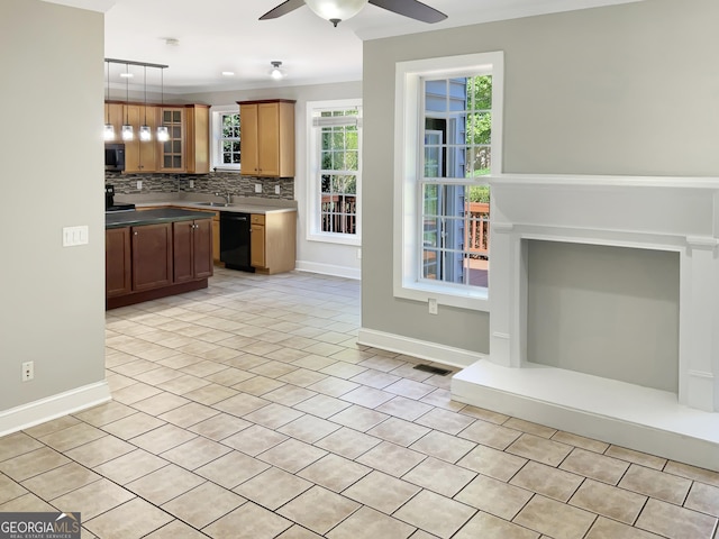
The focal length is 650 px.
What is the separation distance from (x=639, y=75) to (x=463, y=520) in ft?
8.87

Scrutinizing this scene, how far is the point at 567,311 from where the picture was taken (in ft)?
13.9

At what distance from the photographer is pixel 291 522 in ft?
9.12

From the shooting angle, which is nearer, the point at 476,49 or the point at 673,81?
the point at 673,81

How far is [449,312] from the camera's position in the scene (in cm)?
488

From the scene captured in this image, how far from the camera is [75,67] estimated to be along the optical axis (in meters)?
3.79

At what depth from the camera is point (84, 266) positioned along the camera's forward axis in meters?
3.98

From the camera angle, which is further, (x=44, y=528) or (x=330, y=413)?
(x=330, y=413)

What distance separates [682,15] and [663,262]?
1389mm

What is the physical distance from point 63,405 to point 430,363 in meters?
2.54

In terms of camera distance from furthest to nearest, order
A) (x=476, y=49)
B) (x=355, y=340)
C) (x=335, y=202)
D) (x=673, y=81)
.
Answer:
(x=335, y=202)
(x=355, y=340)
(x=476, y=49)
(x=673, y=81)

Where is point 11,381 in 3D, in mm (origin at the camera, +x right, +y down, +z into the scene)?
(-1956, 629, 3682)

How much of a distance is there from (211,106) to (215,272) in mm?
2605

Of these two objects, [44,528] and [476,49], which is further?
[476,49]

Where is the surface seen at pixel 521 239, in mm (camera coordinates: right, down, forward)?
(1049, -192, 4227)

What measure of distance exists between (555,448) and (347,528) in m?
1.37

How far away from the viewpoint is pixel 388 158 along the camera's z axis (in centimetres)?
510

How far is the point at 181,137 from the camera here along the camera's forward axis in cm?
973

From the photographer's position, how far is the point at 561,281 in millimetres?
4234

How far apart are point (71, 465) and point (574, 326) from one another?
9.99 feet

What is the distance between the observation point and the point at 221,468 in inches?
128

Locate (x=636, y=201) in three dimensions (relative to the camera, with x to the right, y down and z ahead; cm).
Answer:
(153, -37, 361)

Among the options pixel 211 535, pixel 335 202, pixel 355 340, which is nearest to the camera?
pixel 211 535
